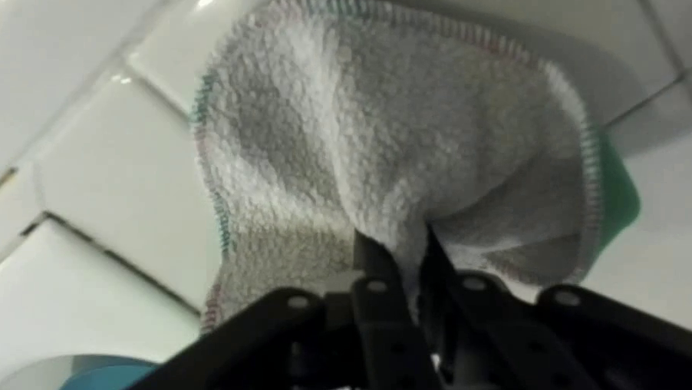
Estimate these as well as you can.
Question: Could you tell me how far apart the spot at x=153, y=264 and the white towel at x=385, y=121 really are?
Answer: 4.1 inches

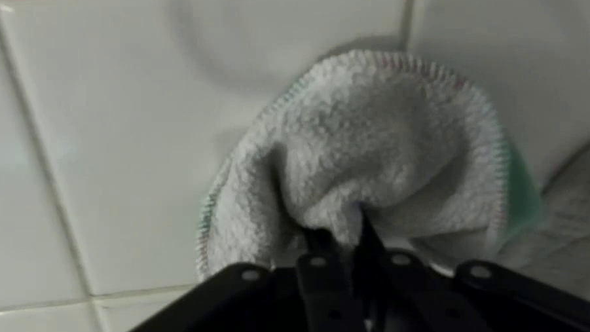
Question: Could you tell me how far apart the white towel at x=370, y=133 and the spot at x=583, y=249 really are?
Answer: 4.6 inches

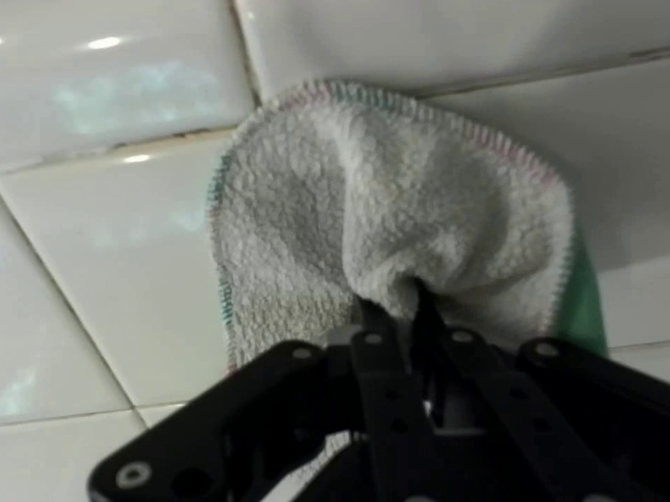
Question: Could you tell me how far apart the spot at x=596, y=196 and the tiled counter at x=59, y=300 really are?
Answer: 6.8 inches

